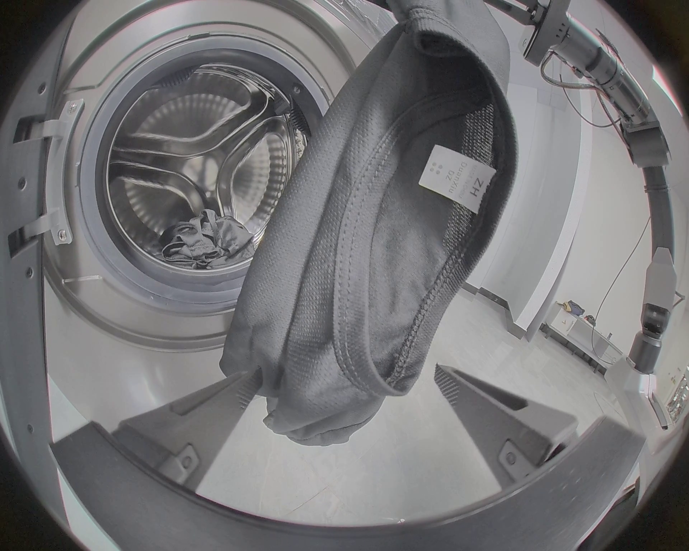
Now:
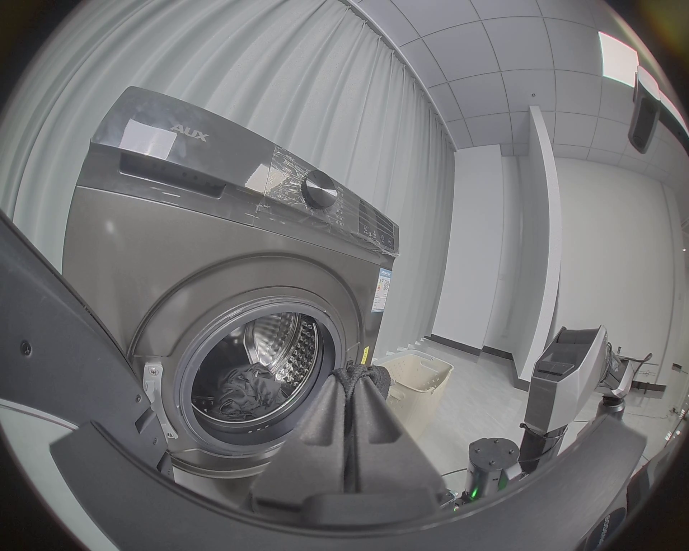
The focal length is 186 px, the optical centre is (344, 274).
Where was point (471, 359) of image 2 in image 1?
[466, 296]
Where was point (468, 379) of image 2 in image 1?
[464, 311]
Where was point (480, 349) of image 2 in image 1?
[477, 288]
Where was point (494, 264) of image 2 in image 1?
[508, 206]
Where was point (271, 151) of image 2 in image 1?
out of view
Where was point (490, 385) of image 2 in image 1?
[484, 322]
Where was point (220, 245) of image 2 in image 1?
out of view
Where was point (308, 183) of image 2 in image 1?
out of view
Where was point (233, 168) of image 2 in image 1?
out of view
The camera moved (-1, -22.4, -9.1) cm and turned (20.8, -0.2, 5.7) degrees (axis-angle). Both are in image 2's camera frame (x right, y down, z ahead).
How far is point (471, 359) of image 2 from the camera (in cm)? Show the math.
Match in image 1: (466, 296)
Lens distortion: too large to triangulate
Depth by eye ~ 175.5 cm
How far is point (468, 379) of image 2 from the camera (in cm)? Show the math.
Match in image 1: (464, 311)
Lens distortion: too large to triangulate
Depth by eye ~ 128.0 cm
